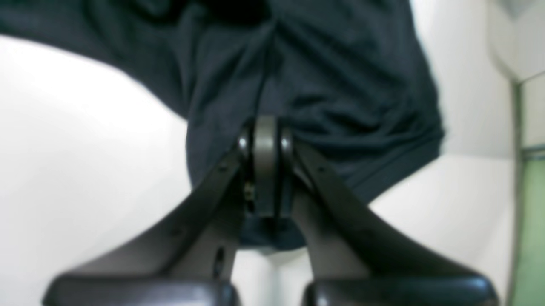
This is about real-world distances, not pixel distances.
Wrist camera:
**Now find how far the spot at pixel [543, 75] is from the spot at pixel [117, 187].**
0.44 m

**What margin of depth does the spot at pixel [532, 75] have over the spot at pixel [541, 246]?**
0.06 m

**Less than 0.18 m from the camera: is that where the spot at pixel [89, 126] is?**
yes

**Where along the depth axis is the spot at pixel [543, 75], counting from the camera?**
0.27 m

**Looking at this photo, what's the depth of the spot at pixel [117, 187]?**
0.13 m

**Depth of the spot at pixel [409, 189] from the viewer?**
0.20 m

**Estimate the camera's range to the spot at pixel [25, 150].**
0.12 m

